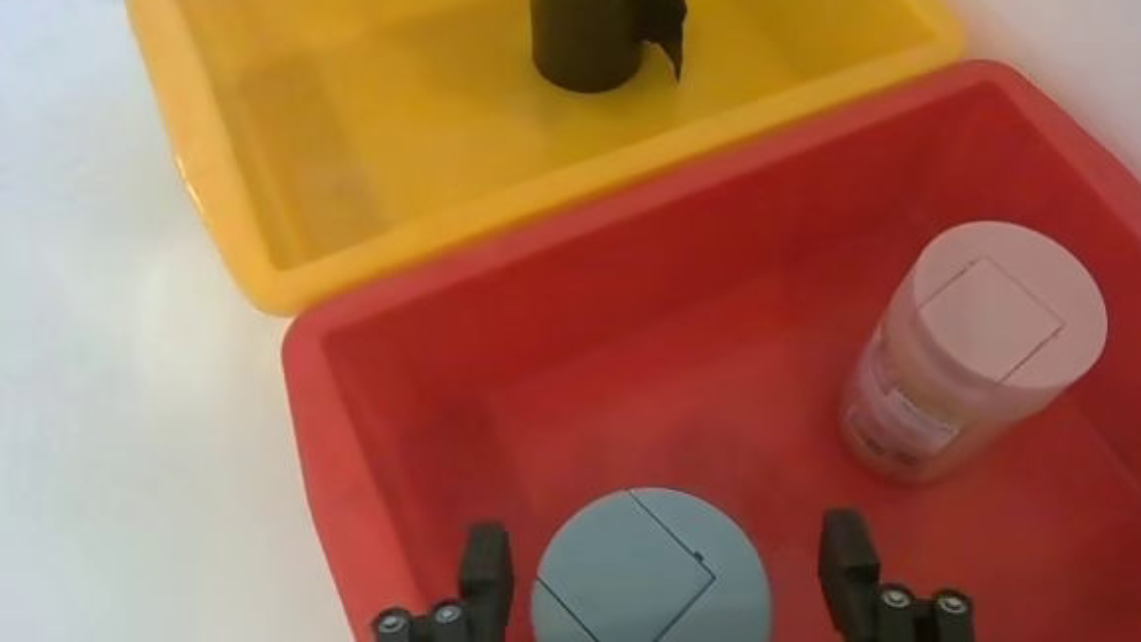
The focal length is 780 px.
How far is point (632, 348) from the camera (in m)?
0.266
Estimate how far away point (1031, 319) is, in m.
0.188
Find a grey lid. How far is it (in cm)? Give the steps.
Position in the image: (652, 599)
Opposite edges: (531, 606), (769, 587)
Size in pixels = √((769 − 531)² + (606 − 587)²) = 239 px
Actual size ≈ 5.1 cm
Distance from the camera = focal length × actual size / size in pixels = 780 × 5.1 / 239 = 16.6 cm
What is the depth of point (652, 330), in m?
0.268
